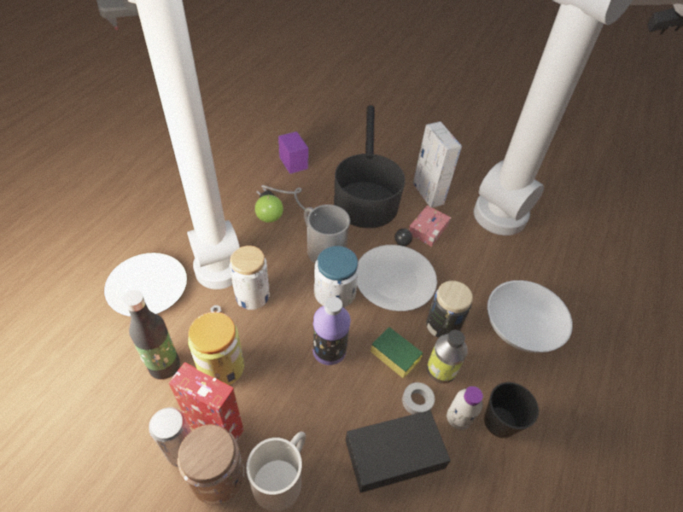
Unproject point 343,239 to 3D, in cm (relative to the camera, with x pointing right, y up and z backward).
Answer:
(0.5, 3.6, -109.5)

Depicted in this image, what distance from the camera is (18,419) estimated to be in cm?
88.8

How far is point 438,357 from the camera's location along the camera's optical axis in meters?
0.926

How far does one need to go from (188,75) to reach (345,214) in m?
0.462

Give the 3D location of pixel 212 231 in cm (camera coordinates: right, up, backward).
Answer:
(-25.3, 4.8, -98.3)

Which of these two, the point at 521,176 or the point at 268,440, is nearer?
the point at 268,440

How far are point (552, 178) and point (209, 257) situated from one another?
3.117 ft

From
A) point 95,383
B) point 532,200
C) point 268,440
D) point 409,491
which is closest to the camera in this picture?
point 268,440

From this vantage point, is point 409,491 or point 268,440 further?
point 409,491

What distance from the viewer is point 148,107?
1.484m

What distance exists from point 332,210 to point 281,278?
7.50 inches

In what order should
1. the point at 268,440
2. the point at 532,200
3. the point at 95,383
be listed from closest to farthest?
1. the point at 268,440
2. the point at 95,383
3. the point at 532,200

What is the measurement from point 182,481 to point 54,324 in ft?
1.405

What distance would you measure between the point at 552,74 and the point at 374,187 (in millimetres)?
517

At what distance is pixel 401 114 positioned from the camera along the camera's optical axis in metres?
1.534

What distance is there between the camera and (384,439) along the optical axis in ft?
2.816

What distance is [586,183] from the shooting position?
1.381 meters

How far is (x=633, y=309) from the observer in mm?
1120

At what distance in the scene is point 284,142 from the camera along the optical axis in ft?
4.281

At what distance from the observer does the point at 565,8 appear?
850 millimetres

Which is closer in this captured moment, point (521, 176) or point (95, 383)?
point (95, 383)

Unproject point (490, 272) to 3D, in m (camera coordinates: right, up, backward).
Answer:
(0.344, -0.038, -1.163)

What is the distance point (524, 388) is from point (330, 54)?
1.305 meters
